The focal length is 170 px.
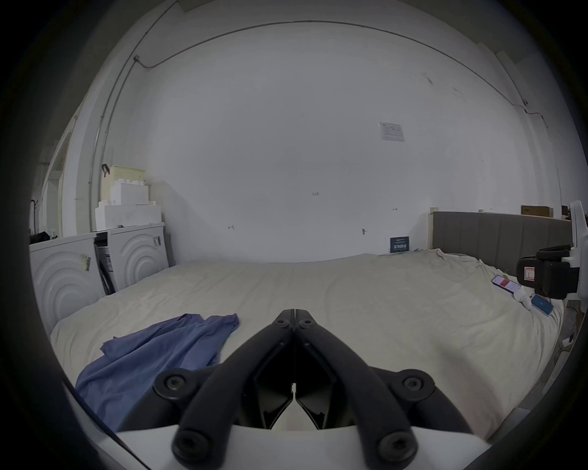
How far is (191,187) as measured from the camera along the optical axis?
1.238 m

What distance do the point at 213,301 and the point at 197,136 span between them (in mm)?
1345

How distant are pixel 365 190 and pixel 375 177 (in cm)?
13.2

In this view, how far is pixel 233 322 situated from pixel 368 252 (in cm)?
106.7

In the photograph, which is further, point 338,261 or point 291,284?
point 338,261

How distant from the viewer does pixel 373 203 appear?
46.23 inches

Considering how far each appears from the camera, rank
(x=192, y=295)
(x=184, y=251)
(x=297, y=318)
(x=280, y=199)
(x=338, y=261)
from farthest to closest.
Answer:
(x=184, y=251) > (x=280, y=199) > (x=338, y=261) > (x=192, y=295) > (x=297, y=318)

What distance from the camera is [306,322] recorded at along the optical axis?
0.304ft

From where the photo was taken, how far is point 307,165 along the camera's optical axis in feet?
3.841

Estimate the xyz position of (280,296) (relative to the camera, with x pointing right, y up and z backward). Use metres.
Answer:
(-0.057, -0.240, -0.650)

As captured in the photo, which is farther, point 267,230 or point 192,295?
point 267,230

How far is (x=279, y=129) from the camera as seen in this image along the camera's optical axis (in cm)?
114.5

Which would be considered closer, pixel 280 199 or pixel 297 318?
pixel 297 318

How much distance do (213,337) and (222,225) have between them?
3.345 ft

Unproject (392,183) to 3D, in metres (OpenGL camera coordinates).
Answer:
(0.740, 0.398, -1.145)

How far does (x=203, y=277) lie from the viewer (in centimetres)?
87.6

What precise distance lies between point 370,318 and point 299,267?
613mm

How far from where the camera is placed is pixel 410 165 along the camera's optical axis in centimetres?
111.4

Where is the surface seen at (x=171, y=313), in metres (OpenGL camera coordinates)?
(-0.449, -0.283, -0.486)

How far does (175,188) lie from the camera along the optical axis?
4.090ft

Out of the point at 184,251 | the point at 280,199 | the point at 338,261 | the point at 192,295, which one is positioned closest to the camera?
the point at 192,295

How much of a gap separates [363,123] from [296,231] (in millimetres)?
1002

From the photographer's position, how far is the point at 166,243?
1.313 meters
